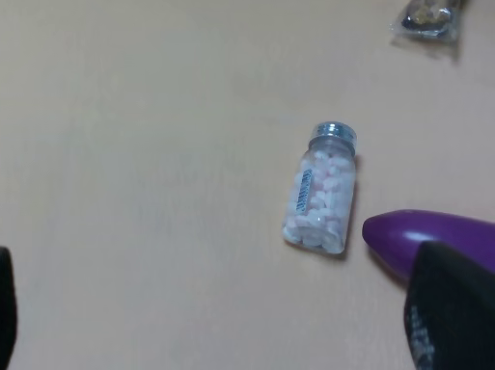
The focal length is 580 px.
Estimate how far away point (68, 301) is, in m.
0.377
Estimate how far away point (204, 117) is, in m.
0.466
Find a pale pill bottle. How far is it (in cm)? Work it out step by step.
Position in the image: (316, 224)
Opposite edges: (312, 248), (332, 121)
Size in pixels = √((332 - 312)² + (248 - 121)²) = 129 px
True size ≈ 9.0 cm
Depth = focal length · true size / size in pixels = 580 · 9.0 / 129 = 40.5 cm
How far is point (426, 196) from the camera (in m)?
0.422
